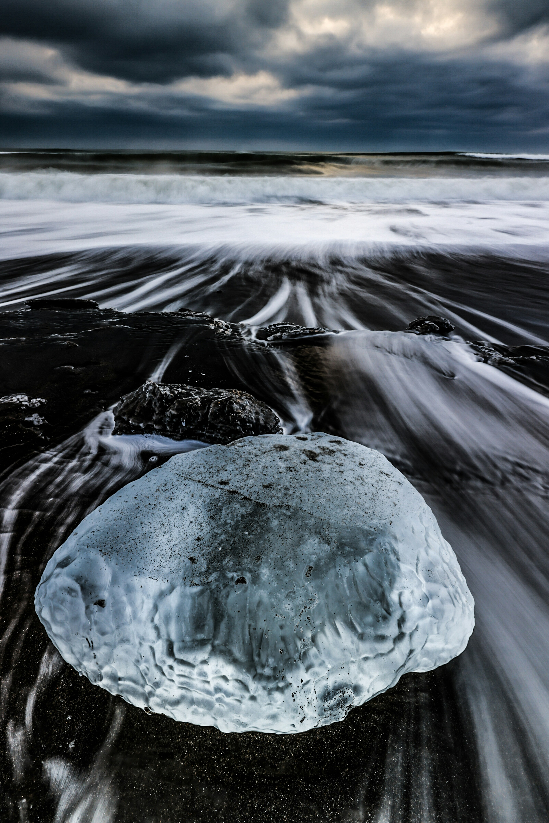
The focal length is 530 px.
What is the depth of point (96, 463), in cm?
120.2
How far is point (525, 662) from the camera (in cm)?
84.1
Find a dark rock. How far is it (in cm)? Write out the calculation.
Pixel: (193, 413)
Opposite edges: (114, 408), (277, 418)
Apparent span = √((277 − 114)² + (418 − 408)²) = 163 px
Real span ≈ 38.8 cm
Distance = focal length × real span / apparent span = 530 × 38.8 / 163 = 126.2 cm
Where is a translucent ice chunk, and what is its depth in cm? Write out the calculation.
Pixel: (259, 585)
Opposite edges: (35, 602), (460, 572)
Apparent span = √((460 − 35)² + (602 − 572)²) = 426 px
Real span ≈ 60.2 cm
Distance = focal length × real span / apparent span = 530 × 60.2 / 426 = 74.9 cm
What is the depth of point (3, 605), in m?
0.87
